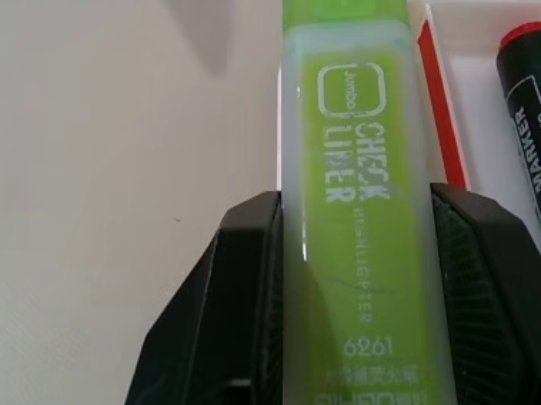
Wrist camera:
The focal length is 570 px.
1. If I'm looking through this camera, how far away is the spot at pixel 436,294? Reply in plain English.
It's 83mm away.
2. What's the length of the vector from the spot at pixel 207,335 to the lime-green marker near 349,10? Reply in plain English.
I get 71mm.
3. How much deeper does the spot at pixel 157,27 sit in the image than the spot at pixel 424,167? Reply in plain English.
Something like 78mm.
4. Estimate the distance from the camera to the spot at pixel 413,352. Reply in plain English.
Maybe 79mm.
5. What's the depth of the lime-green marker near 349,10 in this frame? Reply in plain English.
107mm from the camera.
